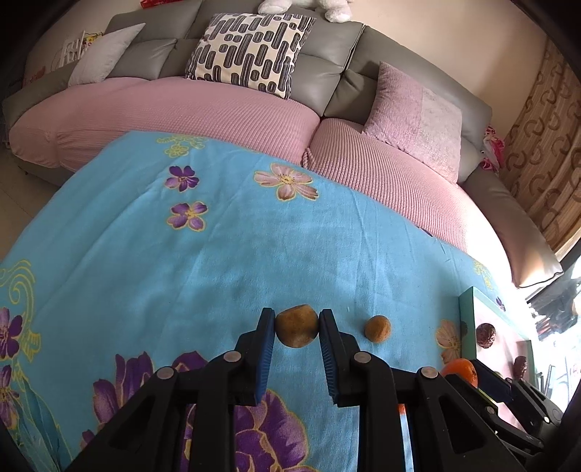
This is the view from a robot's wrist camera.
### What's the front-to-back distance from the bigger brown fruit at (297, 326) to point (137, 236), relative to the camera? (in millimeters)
59

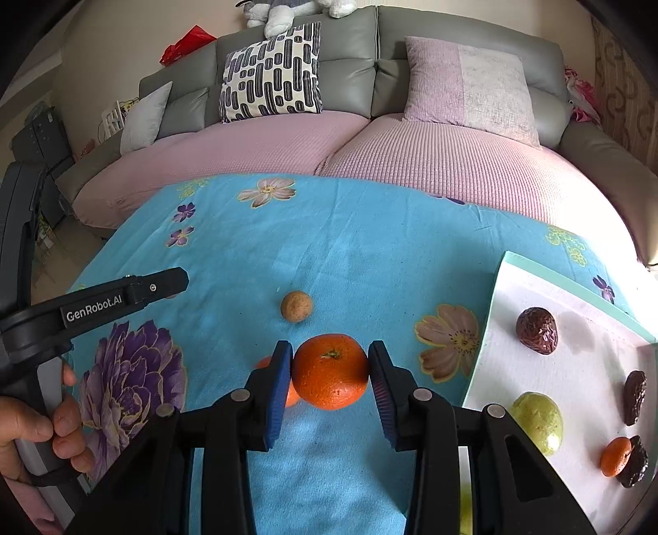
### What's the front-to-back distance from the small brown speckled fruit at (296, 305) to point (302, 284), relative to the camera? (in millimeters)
35

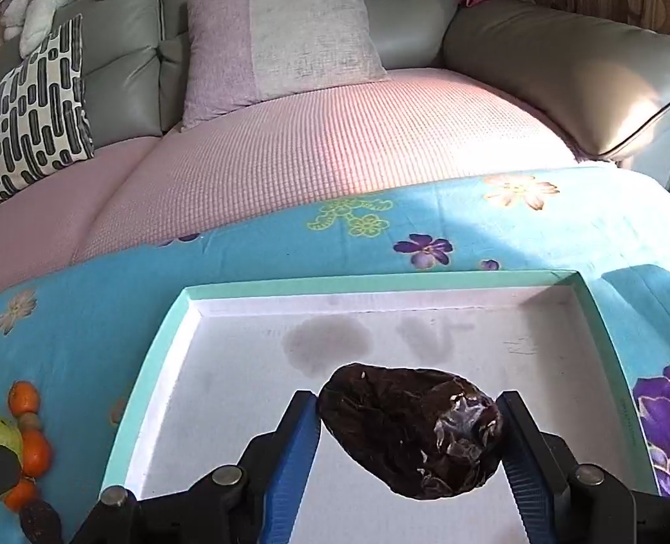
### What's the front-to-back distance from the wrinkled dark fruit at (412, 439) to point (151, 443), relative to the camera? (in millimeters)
134

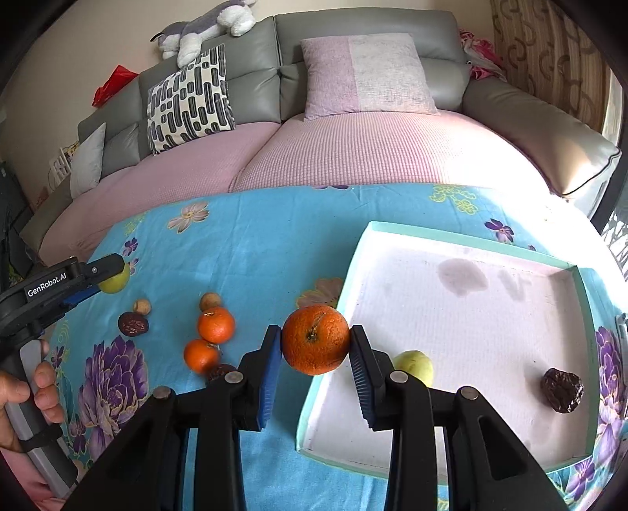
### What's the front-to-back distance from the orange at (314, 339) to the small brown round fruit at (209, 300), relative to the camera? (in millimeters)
135

